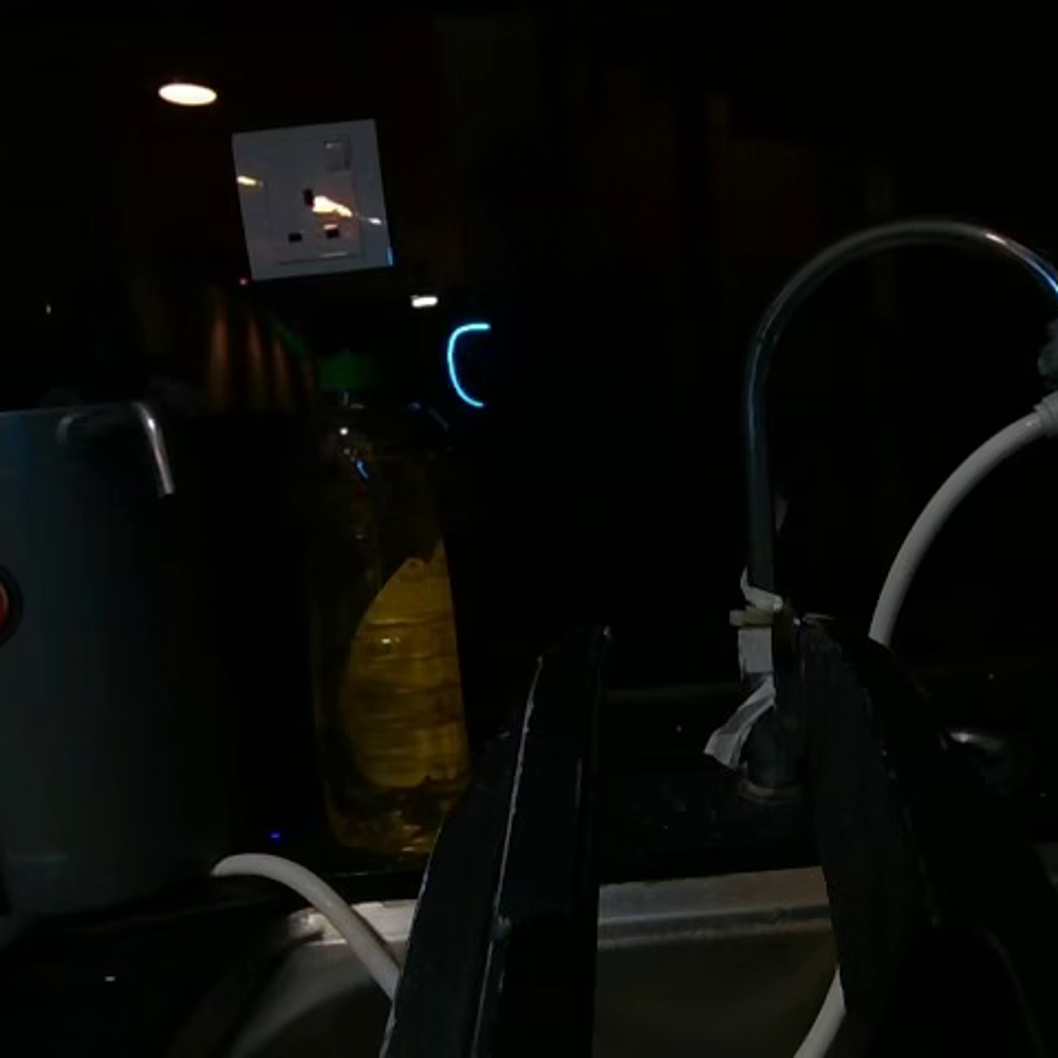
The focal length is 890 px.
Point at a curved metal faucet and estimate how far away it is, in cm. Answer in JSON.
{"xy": [904, 232], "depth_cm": 39.2}
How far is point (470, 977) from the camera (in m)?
0.061
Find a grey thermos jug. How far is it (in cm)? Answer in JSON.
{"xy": [62, 578], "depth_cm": 38.9}
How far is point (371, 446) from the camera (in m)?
0.439
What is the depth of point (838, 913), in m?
0.082
